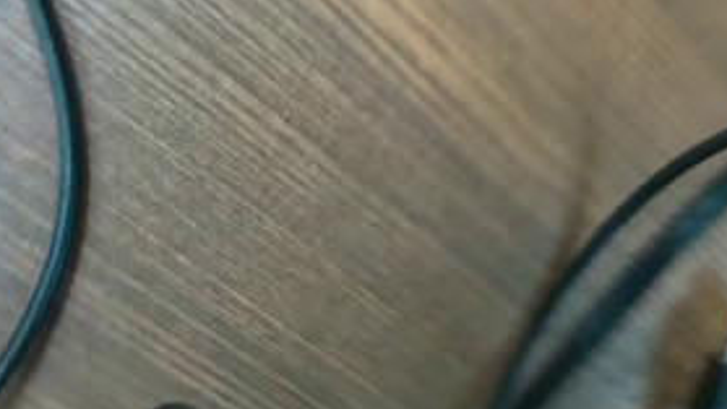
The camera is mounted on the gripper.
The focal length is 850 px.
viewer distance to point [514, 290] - 0.18 metres.
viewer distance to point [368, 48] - 0.16 metres.
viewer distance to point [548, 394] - 0.18 metres.
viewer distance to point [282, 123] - 0.16 metres.
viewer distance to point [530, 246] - 0.18 metres.
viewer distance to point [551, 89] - 0.17 metres.
